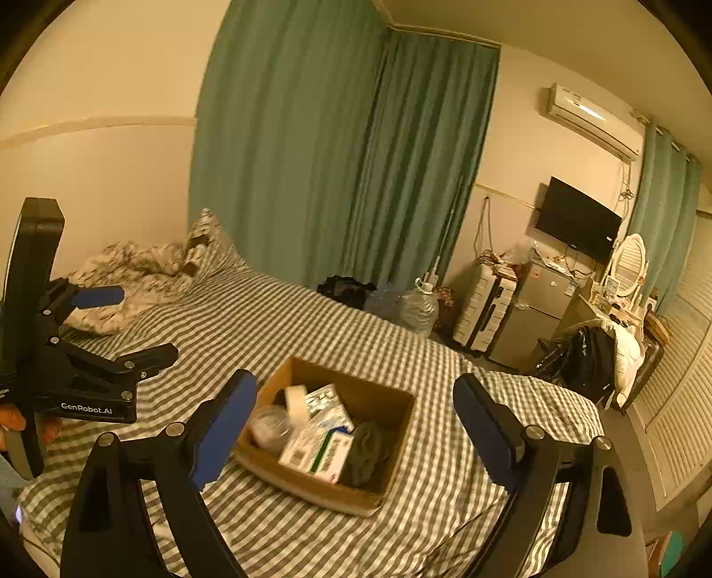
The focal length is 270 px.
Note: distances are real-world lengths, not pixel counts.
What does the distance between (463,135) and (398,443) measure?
7.163 feet

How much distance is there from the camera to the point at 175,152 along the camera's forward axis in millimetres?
655

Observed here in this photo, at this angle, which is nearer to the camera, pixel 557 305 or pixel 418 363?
pixel 418 363

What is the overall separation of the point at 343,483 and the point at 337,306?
512 mm

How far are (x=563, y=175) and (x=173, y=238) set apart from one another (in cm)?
244.2

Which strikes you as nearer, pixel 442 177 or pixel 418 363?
pixel 418 363

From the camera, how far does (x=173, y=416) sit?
1.210 feet

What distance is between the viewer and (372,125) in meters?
1.917

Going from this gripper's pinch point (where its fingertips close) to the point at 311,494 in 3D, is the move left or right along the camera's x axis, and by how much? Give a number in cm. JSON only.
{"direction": "left", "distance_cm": 5.8}

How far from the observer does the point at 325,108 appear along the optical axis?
1339mm

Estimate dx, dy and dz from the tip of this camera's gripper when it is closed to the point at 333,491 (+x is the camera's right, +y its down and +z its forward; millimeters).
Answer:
(-27, 192, 136)

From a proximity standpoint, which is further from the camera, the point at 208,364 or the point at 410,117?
the point at 410,117

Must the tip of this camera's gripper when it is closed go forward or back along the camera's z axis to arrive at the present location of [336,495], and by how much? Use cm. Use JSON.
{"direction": "forward", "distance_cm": 13.8}

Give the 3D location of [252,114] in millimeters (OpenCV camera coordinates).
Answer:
(-444, -787, 922)

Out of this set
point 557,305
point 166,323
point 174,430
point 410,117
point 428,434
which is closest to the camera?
point 174,430

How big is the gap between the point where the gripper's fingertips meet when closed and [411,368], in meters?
0.507

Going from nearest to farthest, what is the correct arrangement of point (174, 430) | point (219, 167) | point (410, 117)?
point (174, 430) → point (219, 167) → point (410, 117)

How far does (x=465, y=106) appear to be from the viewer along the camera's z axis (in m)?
1.638

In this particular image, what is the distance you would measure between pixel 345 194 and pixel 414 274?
2.957ft

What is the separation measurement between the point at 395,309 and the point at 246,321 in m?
1.265

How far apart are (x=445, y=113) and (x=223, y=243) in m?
1.958

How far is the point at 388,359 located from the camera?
2.027ft

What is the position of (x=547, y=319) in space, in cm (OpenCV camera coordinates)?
(133.9, 14.5, 157.5)

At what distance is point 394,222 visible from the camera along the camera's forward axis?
221.5 cm

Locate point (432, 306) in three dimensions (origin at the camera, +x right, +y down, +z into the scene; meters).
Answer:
(0.493, 0.051, 1.722)

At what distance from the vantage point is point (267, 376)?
0.516 m

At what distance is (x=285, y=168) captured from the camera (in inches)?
50.95
